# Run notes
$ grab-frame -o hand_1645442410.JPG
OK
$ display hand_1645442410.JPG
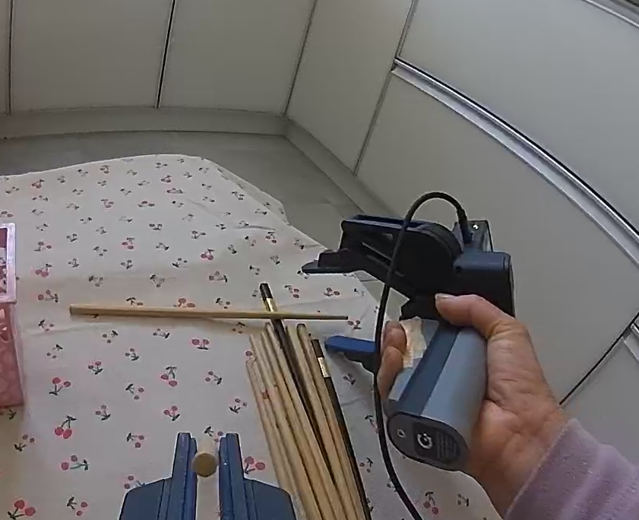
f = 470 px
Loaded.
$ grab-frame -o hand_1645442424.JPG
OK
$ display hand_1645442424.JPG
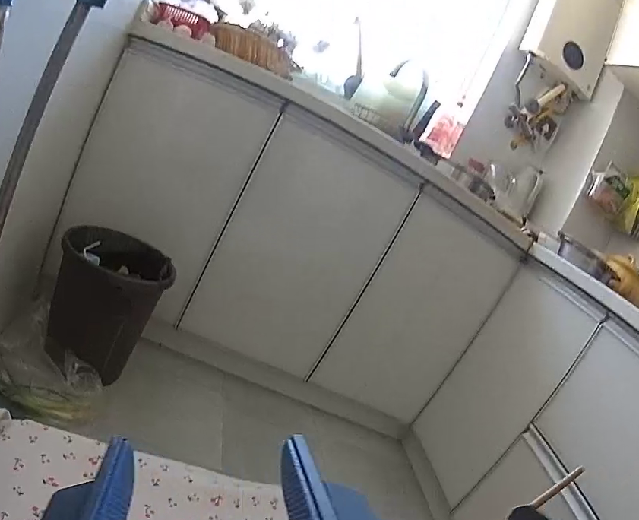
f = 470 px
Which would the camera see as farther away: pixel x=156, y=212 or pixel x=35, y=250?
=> pixel x=156, y=212
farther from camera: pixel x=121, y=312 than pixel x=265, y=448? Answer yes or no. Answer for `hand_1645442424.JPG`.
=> no
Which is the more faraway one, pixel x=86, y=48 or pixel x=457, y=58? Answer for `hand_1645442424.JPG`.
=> pixel x=457, y=58
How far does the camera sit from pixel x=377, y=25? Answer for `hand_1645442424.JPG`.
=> 65.5 inches
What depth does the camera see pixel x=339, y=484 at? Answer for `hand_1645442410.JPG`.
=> 11.5 inches
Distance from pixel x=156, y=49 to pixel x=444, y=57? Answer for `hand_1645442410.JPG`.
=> 28.1 inches
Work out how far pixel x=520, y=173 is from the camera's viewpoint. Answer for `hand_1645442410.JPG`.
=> 31.4 inches
